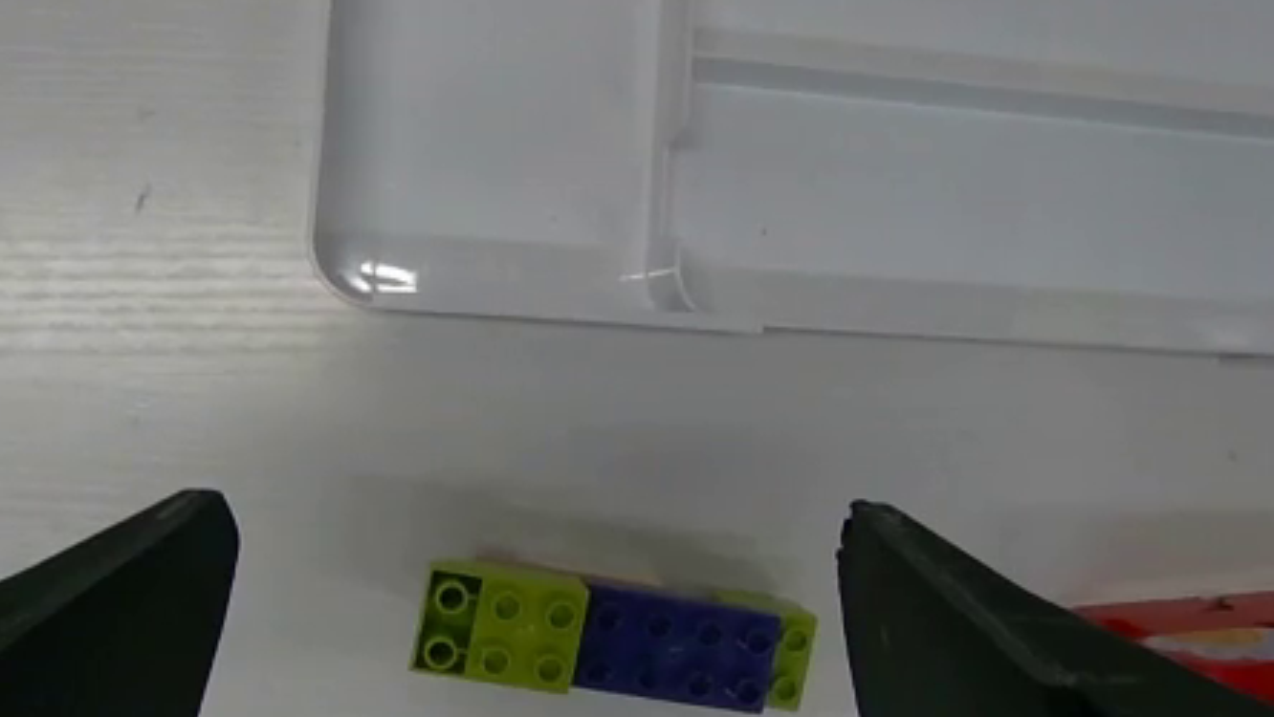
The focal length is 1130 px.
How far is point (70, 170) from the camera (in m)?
0.342
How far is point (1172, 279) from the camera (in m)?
0.403
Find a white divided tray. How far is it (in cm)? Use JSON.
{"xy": [1005, 18], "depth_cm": 38.6}
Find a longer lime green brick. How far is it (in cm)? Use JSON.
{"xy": [793, 620], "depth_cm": 35.6}
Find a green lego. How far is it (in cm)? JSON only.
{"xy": [500, 626], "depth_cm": 32.4}
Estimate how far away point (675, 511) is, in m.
0.379
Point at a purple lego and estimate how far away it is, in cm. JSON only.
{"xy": [655, 643], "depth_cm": 34.0}
